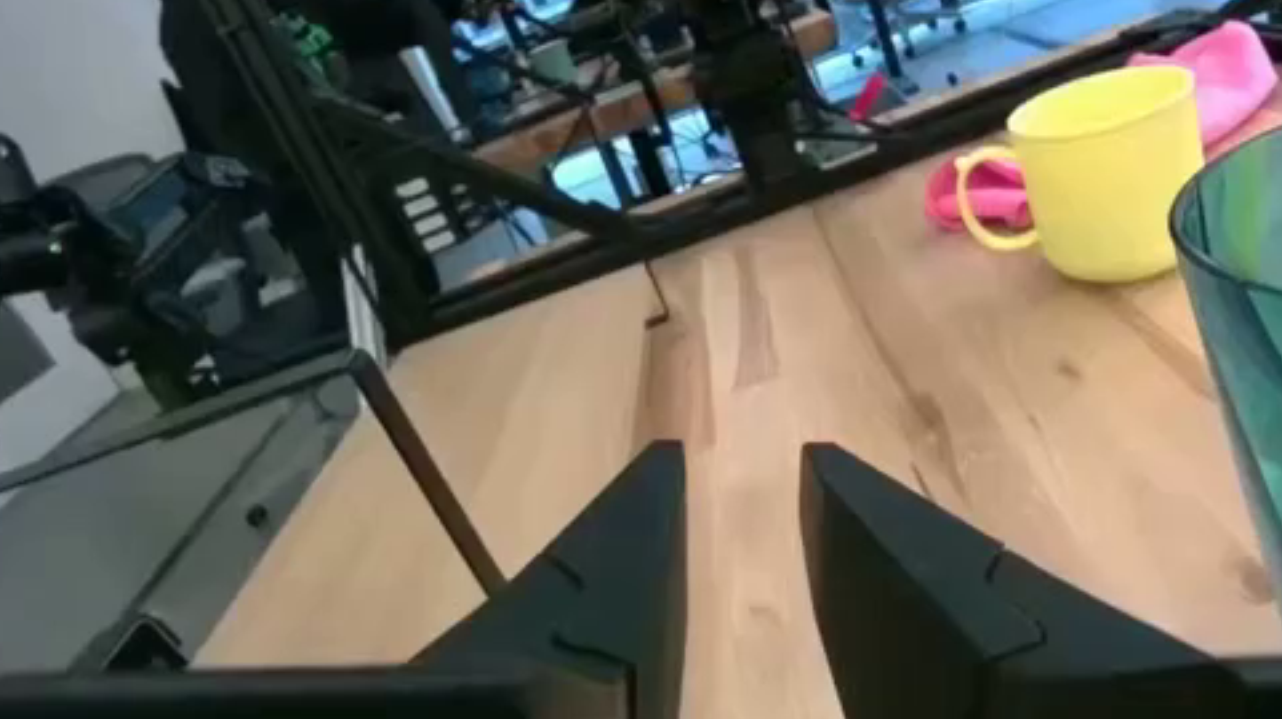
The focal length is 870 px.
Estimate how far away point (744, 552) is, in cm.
37.5
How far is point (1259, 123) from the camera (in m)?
0.553
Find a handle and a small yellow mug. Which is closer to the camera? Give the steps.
Handle: at (1000, 240), depth ≈ 52.0 cm
Small yellow mug: at (1107, 158), depth ≈ 42.2 cm
Comparison: 42.2 < 52.0
Answer: small yellow mug
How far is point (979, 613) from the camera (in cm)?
6.6
